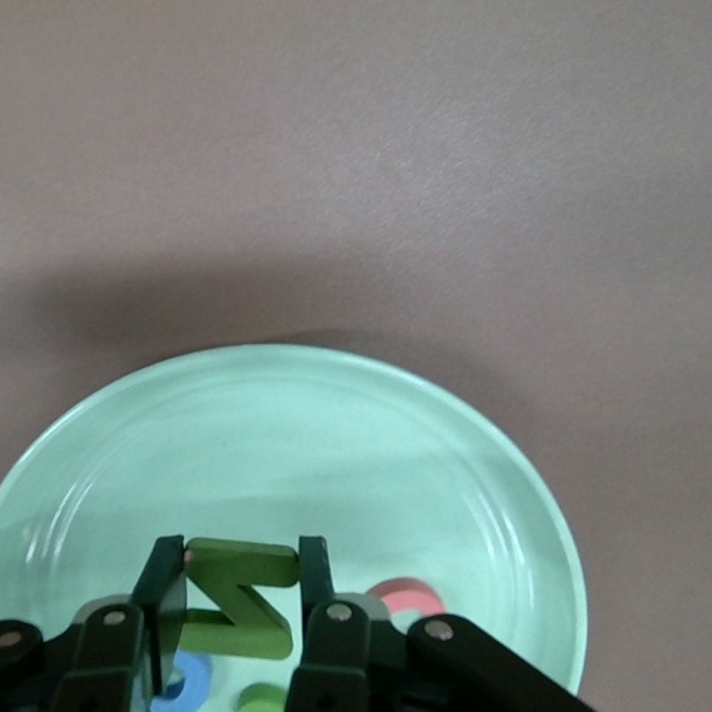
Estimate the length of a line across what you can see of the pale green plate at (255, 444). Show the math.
Physical size ~ 16.8 cm
Edges: (6, 478), (568, 530)
Size in pixels = sqrt((568 - 6)**2 + (530 - 478)**2) = 564 px
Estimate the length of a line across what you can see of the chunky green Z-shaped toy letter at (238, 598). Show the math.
Physical size ~ 3.1 cm
Edges: (234, 654), (244, 542)
Size in pixels = sqrt((244 - 234)**2 + (654 - 542)**2) = 112 px
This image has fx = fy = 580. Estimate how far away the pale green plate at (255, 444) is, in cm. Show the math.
Distance from the camera = focal length * physical size / size in pixels = 580 * 16.8 / 564 = 17.3 cm
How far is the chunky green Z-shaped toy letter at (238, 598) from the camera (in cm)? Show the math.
Distance from the camera = focal length * physical size / size in pixels = 580 * 3.1 / 112 = 16.1 cm
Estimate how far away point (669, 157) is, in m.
0.175
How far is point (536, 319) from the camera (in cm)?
18.6
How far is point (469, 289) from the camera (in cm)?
18.4
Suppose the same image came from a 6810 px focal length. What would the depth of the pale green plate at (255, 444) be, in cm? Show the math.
Distance from the camera = focal length * physical size / size in pixels = 6810 * 16.8 / 564 = 202.9 cm
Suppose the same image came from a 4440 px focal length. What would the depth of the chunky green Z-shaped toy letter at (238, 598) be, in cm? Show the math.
Distance from the camera = focal length * physical size / size in pixels = 4440 * 3.1 / 112 = 122.9 cm
